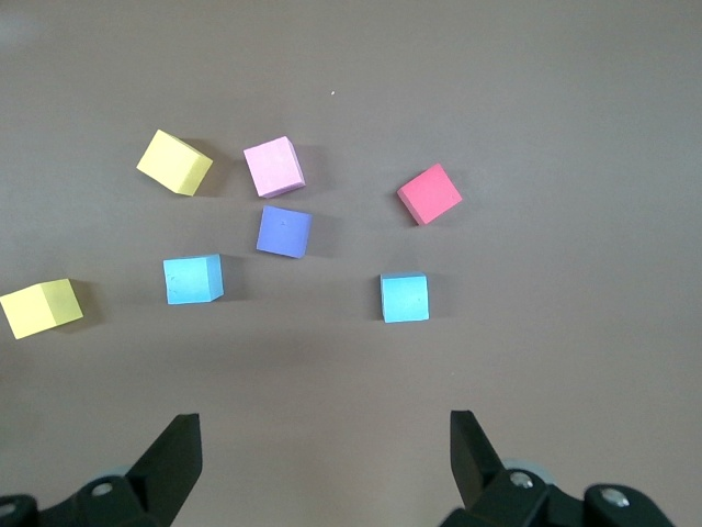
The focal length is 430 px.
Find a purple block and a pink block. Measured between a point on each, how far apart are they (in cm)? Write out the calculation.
Purple block: pixel (284, 232), depth ≈ 56.6 cm
Pink block: pixel (274, 168), depth ≈ 55.9 cm
Gap in the image plane ≈ 8.4 cm
Depth gap = 56.6 - 55.9 = 0.7 cm
Total distance = √(gap in the image plane² + depth gap²) = √(8.4² + 0.7²) = 8.4 cm
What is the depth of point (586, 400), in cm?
63.7
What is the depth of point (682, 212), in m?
0.611
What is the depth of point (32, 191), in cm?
62.2
